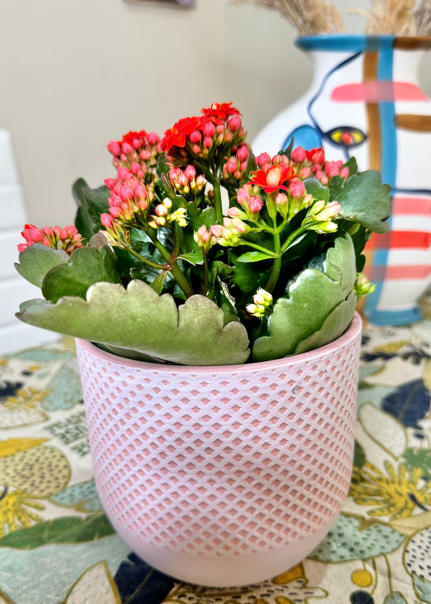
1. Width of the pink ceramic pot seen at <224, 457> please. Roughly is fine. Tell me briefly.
13 cm or so.
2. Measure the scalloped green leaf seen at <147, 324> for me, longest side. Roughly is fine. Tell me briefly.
Looks like 9 cm.
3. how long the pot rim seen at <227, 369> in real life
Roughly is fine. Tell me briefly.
Roughly 13 cm.
